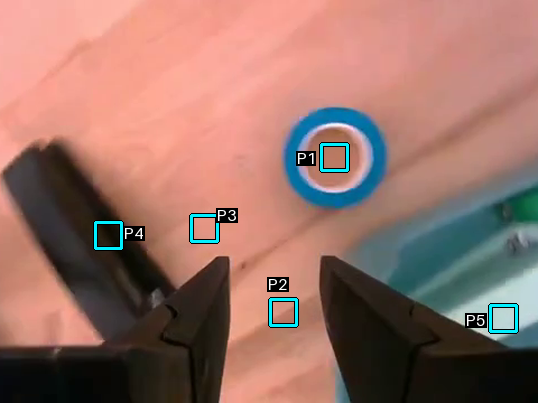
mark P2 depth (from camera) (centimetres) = 27
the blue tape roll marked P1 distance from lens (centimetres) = 24
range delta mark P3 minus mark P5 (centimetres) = 5
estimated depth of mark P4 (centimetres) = 23
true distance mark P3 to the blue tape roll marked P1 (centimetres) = 10
